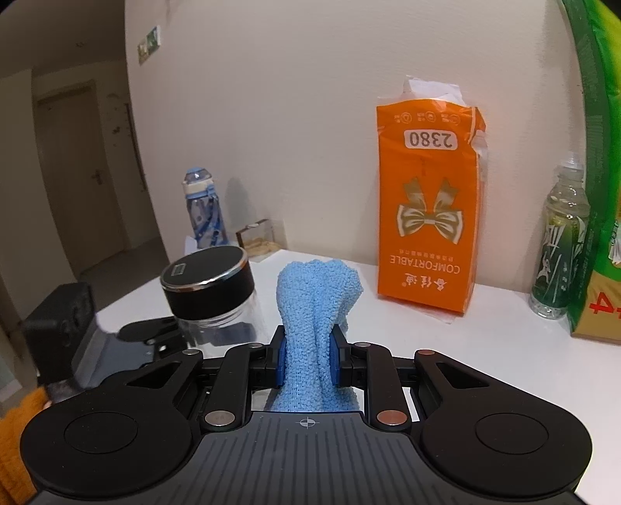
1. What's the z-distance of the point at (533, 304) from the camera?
32.5 cm
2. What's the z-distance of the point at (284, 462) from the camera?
4.5 cm
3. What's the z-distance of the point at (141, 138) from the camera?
90.6 cm
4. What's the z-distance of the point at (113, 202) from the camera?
258.3 cm
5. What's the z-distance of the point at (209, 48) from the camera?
53.6 cm
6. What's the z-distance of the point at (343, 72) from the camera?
40.6 cm
